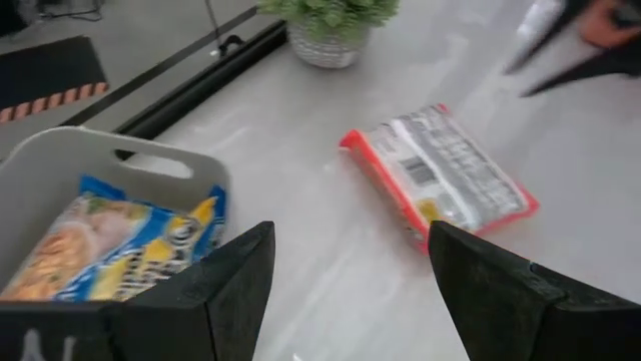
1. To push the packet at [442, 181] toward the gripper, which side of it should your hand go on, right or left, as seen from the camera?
right
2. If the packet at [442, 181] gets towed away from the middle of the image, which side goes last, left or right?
left
